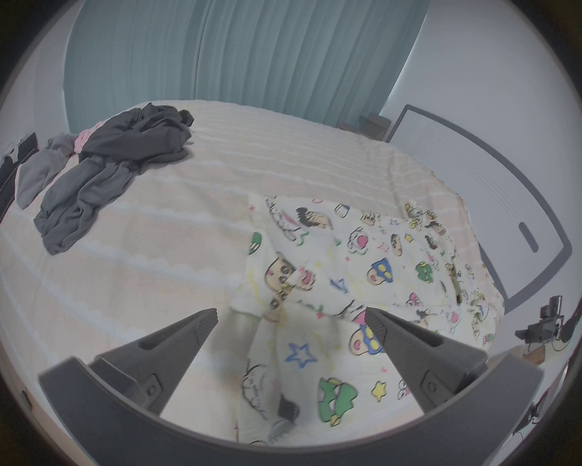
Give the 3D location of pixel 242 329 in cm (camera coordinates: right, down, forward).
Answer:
(-4.4, 9.0, 12.8)

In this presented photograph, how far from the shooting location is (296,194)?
28.7cm

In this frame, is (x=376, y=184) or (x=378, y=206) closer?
(x=378, y=206)

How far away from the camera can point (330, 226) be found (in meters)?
0.232

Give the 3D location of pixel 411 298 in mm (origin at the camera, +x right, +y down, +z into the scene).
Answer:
(190, 102, 197)

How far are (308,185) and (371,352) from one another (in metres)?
0.298

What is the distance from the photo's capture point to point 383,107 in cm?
113.8

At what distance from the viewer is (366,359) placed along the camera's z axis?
0.118 m

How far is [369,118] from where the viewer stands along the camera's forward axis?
1.210 m

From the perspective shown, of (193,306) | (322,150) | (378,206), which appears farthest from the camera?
(322,150)

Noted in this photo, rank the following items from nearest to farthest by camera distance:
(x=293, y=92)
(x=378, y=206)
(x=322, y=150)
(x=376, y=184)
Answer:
(x=378, y=206) < (x=376, y=184) < (x=322, y=150) < (x=293, y=92)

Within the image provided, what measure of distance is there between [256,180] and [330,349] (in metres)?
0.281

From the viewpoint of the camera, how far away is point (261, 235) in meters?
0.200

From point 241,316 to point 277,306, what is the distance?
36 mm

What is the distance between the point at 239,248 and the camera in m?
0.182

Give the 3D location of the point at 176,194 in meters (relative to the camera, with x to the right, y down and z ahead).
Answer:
(-0.176, -0.060, 0.208)

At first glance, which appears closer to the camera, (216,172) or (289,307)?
(289,307)

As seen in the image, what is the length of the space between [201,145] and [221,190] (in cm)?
20.7

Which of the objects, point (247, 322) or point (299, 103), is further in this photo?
point (299, 103)

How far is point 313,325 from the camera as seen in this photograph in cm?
13.2

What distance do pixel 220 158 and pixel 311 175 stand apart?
210mm

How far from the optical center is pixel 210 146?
33.7 cm

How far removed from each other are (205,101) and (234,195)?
1063mm
